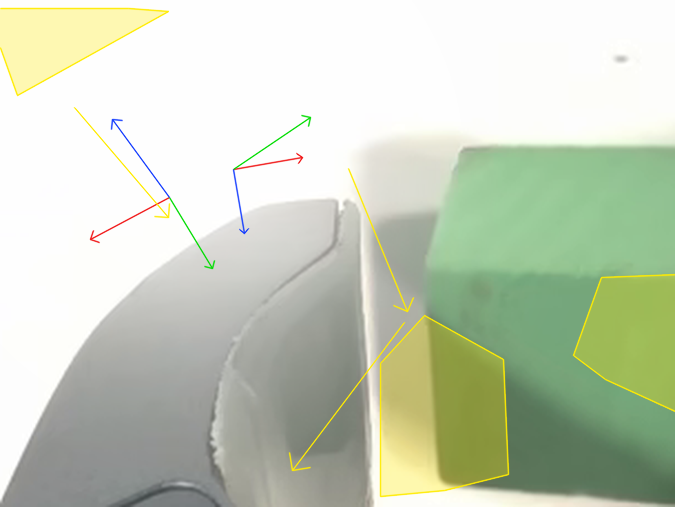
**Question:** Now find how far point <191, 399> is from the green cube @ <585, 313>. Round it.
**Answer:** About 2 in.

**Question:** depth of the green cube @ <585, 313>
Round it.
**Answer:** Its depth is about 4 in.

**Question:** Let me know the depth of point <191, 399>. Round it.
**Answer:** I'd say 3 in.

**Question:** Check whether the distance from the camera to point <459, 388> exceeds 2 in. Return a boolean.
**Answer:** true

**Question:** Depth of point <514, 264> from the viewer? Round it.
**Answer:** 4 in from the camera.

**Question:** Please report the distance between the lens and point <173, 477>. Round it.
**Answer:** 3 in.

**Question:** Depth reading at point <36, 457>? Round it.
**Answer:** Roughly 3 in from the viewpoint.

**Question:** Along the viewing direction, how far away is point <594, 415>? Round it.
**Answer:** Maybe 5 in.

